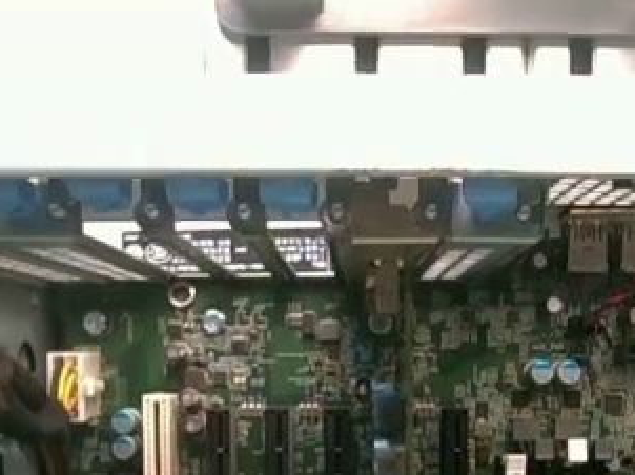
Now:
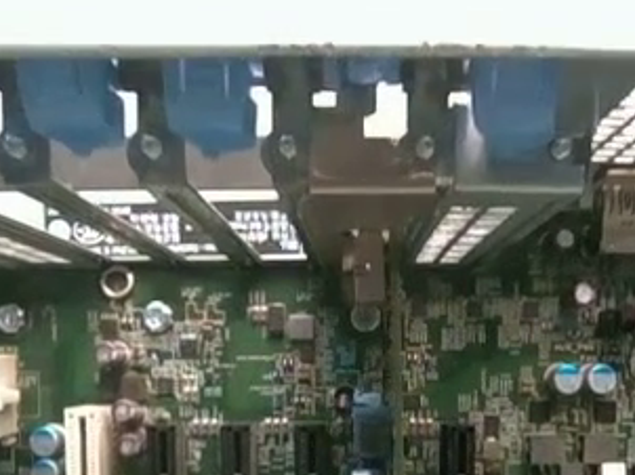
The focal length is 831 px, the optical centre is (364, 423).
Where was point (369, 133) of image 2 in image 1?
[392, 202]
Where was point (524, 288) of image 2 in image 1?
[507, 299]
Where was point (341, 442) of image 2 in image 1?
[360, 423]
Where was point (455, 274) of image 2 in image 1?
[452, 287]
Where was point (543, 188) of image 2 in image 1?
[512, 239]
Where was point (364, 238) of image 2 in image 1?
[384, 266]
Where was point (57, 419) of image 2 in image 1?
[133, 404]
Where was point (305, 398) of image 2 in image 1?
[332, 387]
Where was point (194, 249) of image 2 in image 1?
[243, 267]
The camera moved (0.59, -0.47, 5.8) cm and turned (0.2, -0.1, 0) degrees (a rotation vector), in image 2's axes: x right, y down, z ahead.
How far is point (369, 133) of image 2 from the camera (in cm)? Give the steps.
Match in image 1: (392, 202)
Lens distortion: small
Corrected for the turn = (392, 202) rotated by (-0.2, 0.1, 0) degrees = (393, 205)
Parallax in y = 205 − 133 = 72 px
Pixels from centre = 205 − 423 = -218 px
Depth = (focal length × move down − pixels from centre × move ahead) ÷ parallax = (831 × (-0.47) − (-218) × 5.8) ÷ 72 = (-390.57 − (-1264.4)) ÷ 72 = 873.83 ÷ 72 = 12.1 cm
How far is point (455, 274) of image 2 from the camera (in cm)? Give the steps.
Match in image 1: (452, 287)
Lens distortion: small
Corrected for the turn = (452, 287) rotated by (-0.2, 0.1, 0) degrees = (453, 290)
Parallax in y = 290 − 274 = 16 px
Pixels from centre = 290 − 423 = -133 px
Depth = (focal length × move down − pixels from centre × move ahead) ÷ parallax = (831 × (-0.47) − (-133) × 5.8) ÷ 16 = (-390.57 − (-771.4)) ÷ 16 = 380.83 ÷ 16 = 23.8 cm
